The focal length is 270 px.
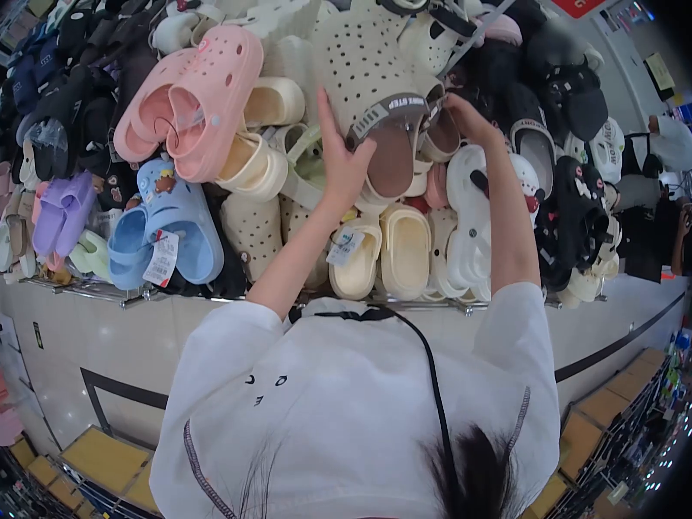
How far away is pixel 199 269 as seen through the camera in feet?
1.268

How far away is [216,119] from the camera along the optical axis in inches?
11.35

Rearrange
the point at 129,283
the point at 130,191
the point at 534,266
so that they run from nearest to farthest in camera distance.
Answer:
the point at 534,266 < the point at 129,283 < the point at 130,191

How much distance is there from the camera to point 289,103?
1.159 ft

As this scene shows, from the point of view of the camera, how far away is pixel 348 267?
53.5cm

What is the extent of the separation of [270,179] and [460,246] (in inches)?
13.16

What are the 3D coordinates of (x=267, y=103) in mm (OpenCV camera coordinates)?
(-134, -278, 399)

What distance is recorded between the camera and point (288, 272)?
1.041 feet

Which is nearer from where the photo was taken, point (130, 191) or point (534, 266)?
point (534, 266)

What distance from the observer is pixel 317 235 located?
323mm

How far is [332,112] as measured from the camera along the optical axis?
287 millimetres

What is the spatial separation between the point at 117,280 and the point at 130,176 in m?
0.237

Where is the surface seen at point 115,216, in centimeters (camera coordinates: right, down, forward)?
(-55.2, -10.8, 45.6)

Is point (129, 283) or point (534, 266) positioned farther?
point (129, 283)

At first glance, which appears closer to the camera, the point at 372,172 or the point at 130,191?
the point at 372,172

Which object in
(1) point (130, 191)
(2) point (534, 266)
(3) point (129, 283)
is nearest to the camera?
(2) point (534, 266)

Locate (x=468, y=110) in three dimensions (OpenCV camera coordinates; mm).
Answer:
(200, -234, 342)

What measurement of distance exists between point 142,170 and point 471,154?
1.946 feet

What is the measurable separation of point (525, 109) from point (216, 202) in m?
0.707

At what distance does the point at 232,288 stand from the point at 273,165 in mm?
242

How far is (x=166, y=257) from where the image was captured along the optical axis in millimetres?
340

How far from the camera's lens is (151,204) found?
0.337m

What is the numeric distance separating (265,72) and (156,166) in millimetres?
258
